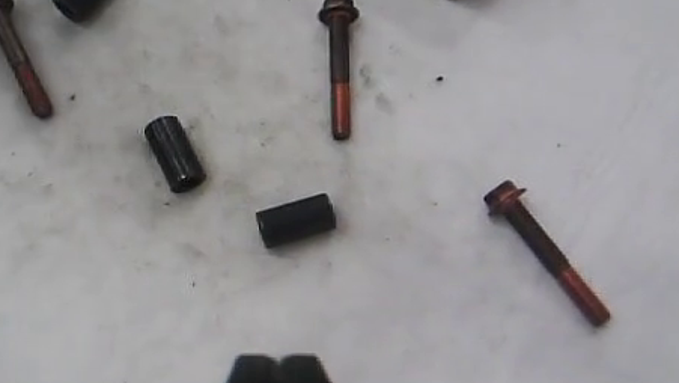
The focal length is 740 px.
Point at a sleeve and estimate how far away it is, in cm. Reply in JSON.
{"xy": [295, 219], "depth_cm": 33.5}
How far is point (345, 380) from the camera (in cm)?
32.5
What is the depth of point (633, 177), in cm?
35.5
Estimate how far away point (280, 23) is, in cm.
38.4
